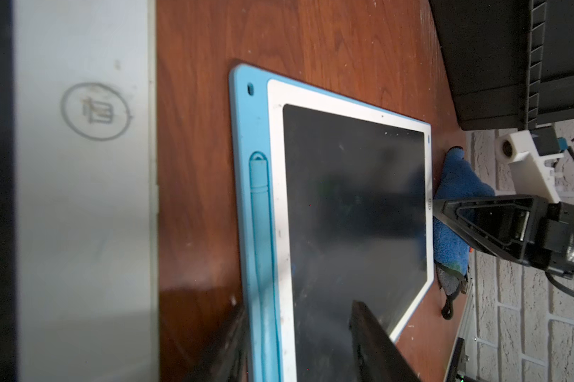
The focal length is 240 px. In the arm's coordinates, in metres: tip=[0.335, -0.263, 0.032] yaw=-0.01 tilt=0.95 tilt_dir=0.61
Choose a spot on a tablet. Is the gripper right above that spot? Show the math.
Tablet: pixel (333, 178)
Spot straight below the gripper: (282, 302)
Offset right in the image ≈ 0.043 m
Offset up in the image ≈ 0.049 m
Image right, in the arm's axes = (cos(yaw), sin(yaw)) = (cos(-0.01), sin(-0.01)) = (1.000, -0.010)
Image up, in the arm's axes = (-sin(yaw), cos(yaw)) = (0.010, 1.000)
Move = offset right · image right + offset up · image up = 0.043 · (1.000, -0.010) + 0.049 · (0.010, 1.000) = (0.043, 0.049) m
Target = tip + move = (0.335, -0.263) + (0.043, 0.049) = (0.378, -0.214) m
Length of the move = √(0.043² + 0.049²) = 0.065 m
Lined up (within 0.02 m)? 0.065 ≥ 0.02, so no
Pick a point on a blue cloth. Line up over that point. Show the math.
Blue cloth: pixel (461, 184)
Spot straight below the gripper: (282, 302)
Offset right in the image ≈ 0.307 m
Offset up in the image ≈ 0.043 m
Image right, in the arm's axes = (cos(yaw), sin(yaw)) = (cos(-0.01), sin(-0.01)) = (1.000, -0.010)
Image up, in the arm's axes = (-sin(yaw), cos(yaw)) = (0.010, 1.000)
Move = offset right · image right + offset up · image up = 0.307 · (1.000, -0.010) + 0.043 · (0.010, 1.000) = (0.307, 0.040) m
Target = tip + move = (0.335, -0.263) + (0.307, 0.040) = (0.642, -0.223) m
Length of the move = √(0.307² + 0.040²) = 0.310 m
Lined up already (within 0.02 m)? 0.310 ≥ 0.02, so no
